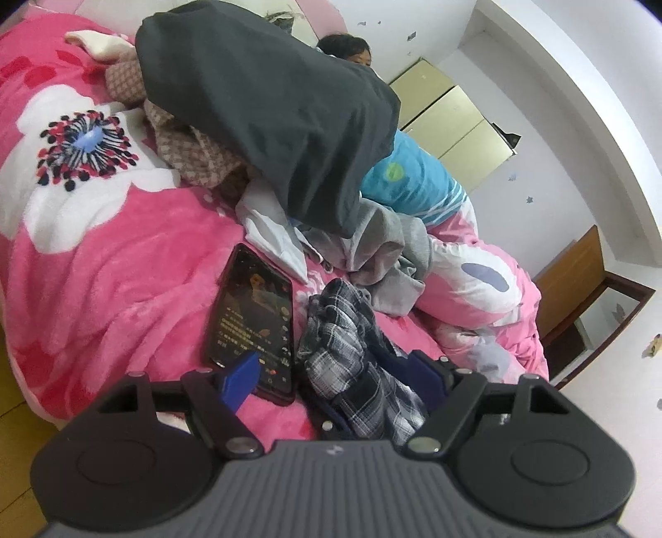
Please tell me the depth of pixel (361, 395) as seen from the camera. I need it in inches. 8.9 in
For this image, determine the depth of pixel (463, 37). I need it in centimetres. 193.5 cm
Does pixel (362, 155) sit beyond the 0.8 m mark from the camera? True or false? False
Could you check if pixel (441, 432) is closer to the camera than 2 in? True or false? False
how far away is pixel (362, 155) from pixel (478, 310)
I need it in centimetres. 53.3 cm
